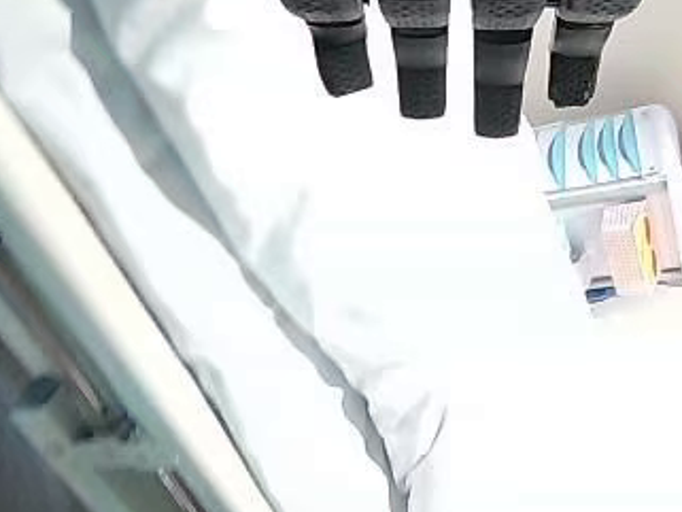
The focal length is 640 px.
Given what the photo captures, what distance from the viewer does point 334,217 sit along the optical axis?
1.258 feet

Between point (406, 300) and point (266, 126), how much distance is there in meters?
0.166

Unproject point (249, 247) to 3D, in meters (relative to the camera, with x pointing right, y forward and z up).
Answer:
(-0.045, 0.348, 0.006)

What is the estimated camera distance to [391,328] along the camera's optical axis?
0.428 metres

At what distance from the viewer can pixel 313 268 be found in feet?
1.222

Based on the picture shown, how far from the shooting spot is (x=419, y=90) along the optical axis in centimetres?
16.5

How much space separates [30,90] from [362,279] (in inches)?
8.08

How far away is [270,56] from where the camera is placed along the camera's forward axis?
0.326 metres

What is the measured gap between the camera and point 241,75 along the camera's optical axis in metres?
0.314

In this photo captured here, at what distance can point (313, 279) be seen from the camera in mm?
374

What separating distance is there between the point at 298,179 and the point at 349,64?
198mm

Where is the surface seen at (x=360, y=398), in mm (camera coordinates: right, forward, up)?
(15, 442, -93)

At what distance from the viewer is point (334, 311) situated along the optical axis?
38.9 cm

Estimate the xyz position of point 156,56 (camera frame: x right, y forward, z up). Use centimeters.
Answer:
(-7.6, 28.7, 8.5)

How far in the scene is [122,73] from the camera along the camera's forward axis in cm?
29.0

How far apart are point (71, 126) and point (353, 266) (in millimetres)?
177
